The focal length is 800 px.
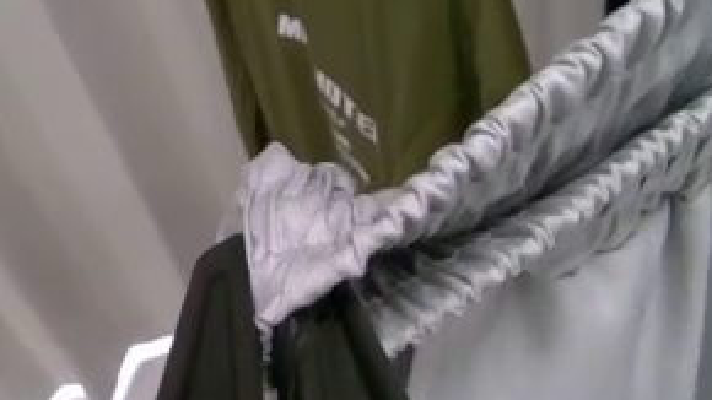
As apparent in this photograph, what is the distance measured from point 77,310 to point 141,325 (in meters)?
0.139

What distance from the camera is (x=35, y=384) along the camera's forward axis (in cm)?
127.5

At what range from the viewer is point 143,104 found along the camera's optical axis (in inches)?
45.62

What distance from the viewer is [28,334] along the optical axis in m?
1.220

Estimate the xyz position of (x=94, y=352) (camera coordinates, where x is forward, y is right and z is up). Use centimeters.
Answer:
(130.8, -44.7, -26.0)

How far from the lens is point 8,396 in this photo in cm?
125.5

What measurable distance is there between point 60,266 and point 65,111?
26.1cm

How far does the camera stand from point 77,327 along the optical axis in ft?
4.148

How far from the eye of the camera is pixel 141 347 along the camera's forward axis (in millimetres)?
1379

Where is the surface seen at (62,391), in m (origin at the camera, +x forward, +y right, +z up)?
(1.317, -0.511, -0.335)

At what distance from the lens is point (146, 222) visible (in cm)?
125.2

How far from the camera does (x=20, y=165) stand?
1.088 m

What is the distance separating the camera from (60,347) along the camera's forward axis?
126.0 centimetres

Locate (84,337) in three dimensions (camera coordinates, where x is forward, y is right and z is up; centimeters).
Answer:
(128.5, -45.6, -23.0)

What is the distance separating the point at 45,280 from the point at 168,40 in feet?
1.371
